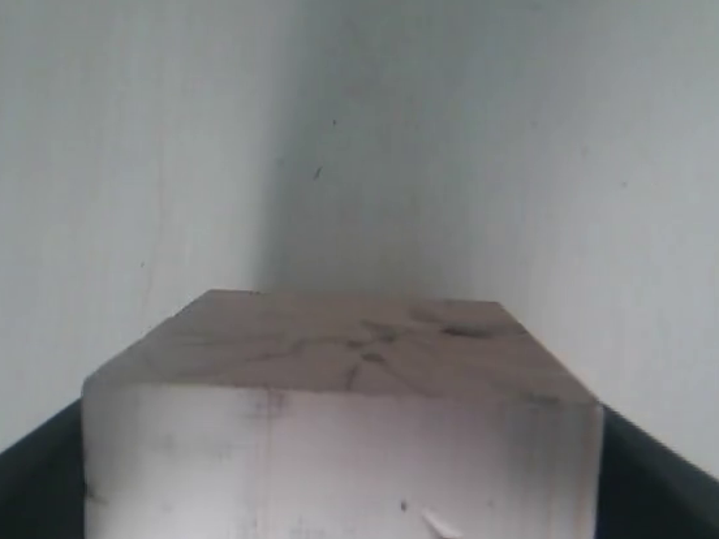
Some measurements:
Prompt: Estimate the distance that separates the cube at [339, 483] and pixel [605, 272]. In centimeters, please. Roughly is fine. Format: JSON
Response: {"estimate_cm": 15}

Prompt: Determine whether the cube at [339, 483] is located at a distance greater than 4cm from the camera. Format: JSON
Response: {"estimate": true}

Prompt: From the camera, how far is pixel [16, 69]? In centimeters, please. Roughly is fine. Format: JSON
Response: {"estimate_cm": 23}

Prompt: What's the depth of pixel [5, 130] in this frame? In centimeters, please. Roughly is fine. Format: JSON
Response: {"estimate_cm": 23}

Prompt: what is distance between pixel [16, 69] and pixel [85, 193]
In centimeters, please. Roughly is fine. Format: JSON
Response: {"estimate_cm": 5}

Prompt: In the actual world, pixel [5, 130] is how far from pixel [176, 146]? In centimeters, please. Roughly is fine. Format: JSON
Response: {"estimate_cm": 6}

